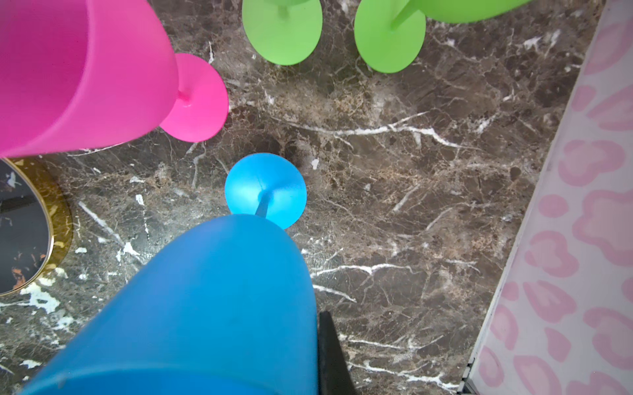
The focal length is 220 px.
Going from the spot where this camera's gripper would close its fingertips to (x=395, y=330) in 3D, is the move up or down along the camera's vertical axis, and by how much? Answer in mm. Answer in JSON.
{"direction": "down", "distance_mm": 129}

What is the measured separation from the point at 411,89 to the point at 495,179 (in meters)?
0.16

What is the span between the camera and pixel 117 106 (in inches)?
3.26

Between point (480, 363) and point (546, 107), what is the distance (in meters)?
0.42

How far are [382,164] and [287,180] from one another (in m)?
0.12

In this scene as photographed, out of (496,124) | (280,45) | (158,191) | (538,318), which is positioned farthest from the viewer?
(538,318)

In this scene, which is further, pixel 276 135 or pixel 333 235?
pixel 333 235

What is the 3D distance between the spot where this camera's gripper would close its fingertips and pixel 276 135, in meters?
0.18

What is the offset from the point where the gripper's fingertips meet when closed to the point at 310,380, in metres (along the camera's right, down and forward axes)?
(0.000, -0.007, -0.038)

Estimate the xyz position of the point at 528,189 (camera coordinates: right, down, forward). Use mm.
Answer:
(281, -11, 289)

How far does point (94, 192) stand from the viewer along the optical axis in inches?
8.91

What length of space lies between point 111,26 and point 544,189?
508mm

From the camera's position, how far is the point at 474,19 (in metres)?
0.13

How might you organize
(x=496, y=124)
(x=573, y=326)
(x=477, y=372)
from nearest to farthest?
(x=496, y=124), (x=573, y=326), (x=477, y=372)

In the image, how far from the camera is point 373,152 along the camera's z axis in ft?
0.82

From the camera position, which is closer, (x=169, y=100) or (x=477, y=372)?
(x=169, y=100)

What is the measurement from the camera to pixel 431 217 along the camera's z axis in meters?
0.28

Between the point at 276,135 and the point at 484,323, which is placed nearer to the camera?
the point at 276,135

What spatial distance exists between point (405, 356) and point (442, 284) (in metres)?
0.12

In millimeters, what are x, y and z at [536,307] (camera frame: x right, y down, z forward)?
(344, 158, 342)

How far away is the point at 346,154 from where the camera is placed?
0.25 m

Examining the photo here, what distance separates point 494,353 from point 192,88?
595 mm

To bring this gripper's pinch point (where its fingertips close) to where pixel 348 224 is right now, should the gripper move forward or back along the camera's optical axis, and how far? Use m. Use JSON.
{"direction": "forward", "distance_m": 0.176}

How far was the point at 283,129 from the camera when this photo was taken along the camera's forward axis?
0.768 feet

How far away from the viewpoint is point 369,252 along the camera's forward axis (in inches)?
11.14

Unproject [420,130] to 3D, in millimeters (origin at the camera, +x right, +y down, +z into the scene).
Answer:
(121, -73, 252)

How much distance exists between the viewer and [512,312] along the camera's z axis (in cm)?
37.4
